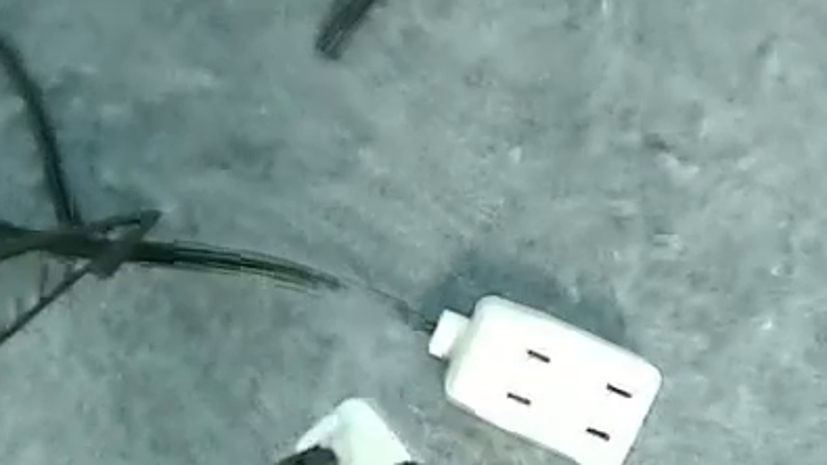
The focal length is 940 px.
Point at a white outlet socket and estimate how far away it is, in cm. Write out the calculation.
Pixel: (547, 386)
Endpoints: (435, 331), (641, 424)
Apparent span = sqrt((641 - 435)**2 + (424 - 331)**2) = 226 px
Physical span ~ 5.6 cm
Depth = focal length * physical span / apparent span = 940 * 5.6 / 226 = 23.3 cm
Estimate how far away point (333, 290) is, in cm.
24.8
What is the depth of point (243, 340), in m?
0.251
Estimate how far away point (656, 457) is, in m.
0.251
